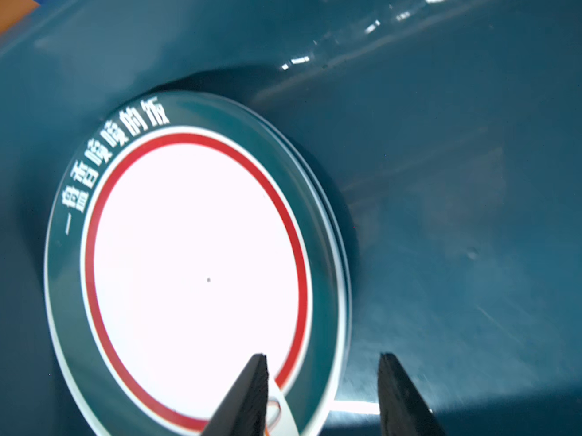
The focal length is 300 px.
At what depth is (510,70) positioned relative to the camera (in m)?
0.11

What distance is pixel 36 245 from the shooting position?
0.20 metres

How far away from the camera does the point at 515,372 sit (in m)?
0.12

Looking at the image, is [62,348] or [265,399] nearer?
[265,399]

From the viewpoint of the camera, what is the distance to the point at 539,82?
0.353 feet

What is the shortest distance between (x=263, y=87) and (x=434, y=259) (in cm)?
11.4

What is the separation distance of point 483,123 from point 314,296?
0.10 metres

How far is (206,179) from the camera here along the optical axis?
5.83 inches

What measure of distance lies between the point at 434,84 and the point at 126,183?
160mm

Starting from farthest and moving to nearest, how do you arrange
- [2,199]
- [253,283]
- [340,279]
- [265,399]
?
[2,199]
[253,283]
[340,279]
[265,399]

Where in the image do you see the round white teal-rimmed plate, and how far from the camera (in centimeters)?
(201, 264), 15.3 centimeters

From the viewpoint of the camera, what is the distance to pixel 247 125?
0.13 meters

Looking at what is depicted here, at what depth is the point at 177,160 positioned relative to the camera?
0.504 ft

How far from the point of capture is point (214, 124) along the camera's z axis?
0.14 m

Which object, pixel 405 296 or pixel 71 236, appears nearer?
pixel 405 296

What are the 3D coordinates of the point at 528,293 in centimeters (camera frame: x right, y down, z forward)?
(9.9, 3.0, 11.7)

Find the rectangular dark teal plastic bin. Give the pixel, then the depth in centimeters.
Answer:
(528, 102), 11.0 centimeters

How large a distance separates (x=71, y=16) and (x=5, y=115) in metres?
0.07

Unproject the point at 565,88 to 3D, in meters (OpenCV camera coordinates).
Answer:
(0.109, -0.048, 0.104)
